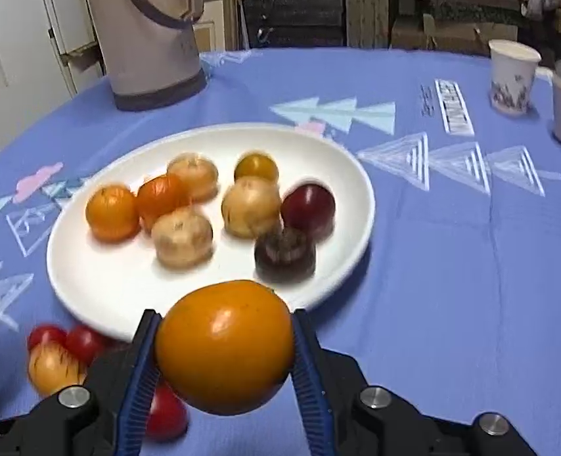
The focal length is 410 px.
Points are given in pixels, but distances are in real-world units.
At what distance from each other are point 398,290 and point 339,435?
0.683 ft

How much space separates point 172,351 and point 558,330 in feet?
0.821

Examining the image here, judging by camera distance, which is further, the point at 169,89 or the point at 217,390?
the point at 169,89

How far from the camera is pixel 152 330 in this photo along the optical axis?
103mm

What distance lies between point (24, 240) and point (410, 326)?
1.177 feet

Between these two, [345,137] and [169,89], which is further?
[169,89]

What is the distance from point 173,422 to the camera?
0.186 metres

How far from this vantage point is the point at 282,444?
7.53 inches

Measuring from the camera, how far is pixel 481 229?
0.993 feet

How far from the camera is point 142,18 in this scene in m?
0.494

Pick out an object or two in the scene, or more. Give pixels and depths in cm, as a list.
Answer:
- smooth orange fruit [224, 346]: 9.8 cm

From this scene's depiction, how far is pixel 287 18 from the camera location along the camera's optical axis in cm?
139.0

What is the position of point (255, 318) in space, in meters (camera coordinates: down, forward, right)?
(0.023, 0.103, -0.006)

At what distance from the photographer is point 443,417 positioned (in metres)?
0.192

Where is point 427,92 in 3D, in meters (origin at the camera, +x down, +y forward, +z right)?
(-0.185, 0.518, 0.210)

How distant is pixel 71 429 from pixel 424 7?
153.5cm

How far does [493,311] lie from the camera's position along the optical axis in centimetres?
24.1

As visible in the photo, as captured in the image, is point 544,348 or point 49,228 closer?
point 544,348
